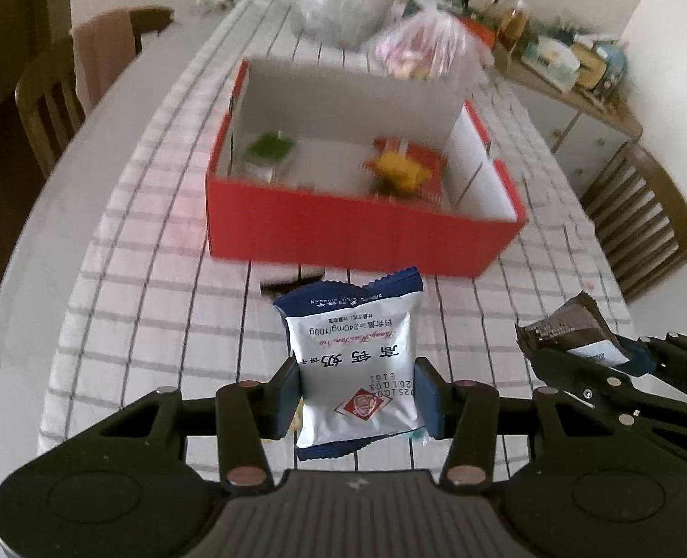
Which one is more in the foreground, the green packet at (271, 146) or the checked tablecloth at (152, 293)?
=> Of the green packet at (271, 146) and the checked tablecloth at (152, 293), the one in front from the camera's view is the checked tablecloth.
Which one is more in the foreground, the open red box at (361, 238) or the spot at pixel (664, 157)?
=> Of the open red box at (361, 238) and the spot at pixel (664, 157), the one in front from the camera's view is the open red box at (361, 238).
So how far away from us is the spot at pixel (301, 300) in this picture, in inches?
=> From the lens, the spot at pixel (301, 300) is about 5.7 inches away.
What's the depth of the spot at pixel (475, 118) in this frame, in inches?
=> Seen from the camera, the spot at pixel (475, 118) lies at a depth of 15.8 inches.
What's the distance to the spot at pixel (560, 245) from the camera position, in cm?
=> The distance from the camera to the spot at pixel (560, 245) is 47.4 centimetres.
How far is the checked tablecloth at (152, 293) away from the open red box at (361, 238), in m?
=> The distance of the checked tablecloth at (152, 293) from the open red box at (361, 238) is about 0.193 metres.
